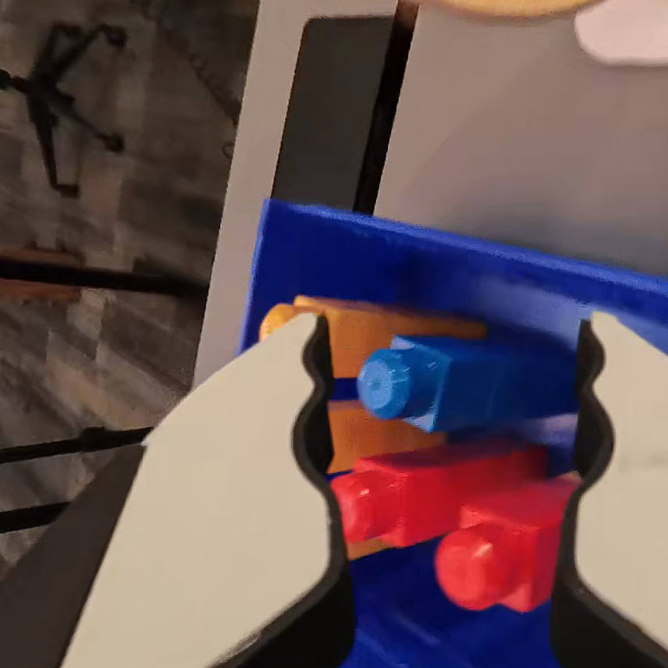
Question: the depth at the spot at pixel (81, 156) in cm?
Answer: 279 cm

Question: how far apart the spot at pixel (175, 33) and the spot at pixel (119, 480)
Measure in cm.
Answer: 245 cm

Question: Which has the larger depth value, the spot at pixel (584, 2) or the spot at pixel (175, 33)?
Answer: The spot at pixel (175, 33)

